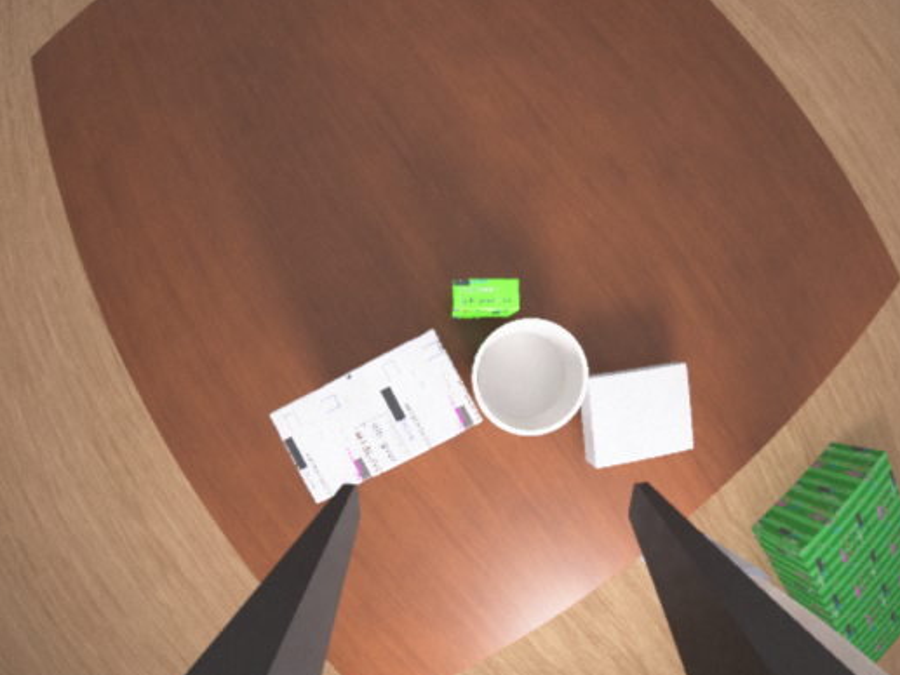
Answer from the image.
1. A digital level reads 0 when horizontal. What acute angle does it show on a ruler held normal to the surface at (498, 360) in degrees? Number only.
90
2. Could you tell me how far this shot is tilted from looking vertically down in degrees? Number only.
2
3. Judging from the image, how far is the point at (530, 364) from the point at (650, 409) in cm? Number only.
12.3
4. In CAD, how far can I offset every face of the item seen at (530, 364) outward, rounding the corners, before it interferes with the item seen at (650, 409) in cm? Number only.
0.6
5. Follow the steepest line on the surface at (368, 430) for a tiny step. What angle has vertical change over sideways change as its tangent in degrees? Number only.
0
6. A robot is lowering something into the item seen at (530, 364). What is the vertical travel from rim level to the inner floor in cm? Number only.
5.1
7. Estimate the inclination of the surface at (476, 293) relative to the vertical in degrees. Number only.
90
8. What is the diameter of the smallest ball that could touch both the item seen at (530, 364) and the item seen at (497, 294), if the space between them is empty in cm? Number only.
0.8
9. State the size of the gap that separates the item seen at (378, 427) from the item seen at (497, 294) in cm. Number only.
2.5
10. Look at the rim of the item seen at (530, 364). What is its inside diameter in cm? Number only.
9.3
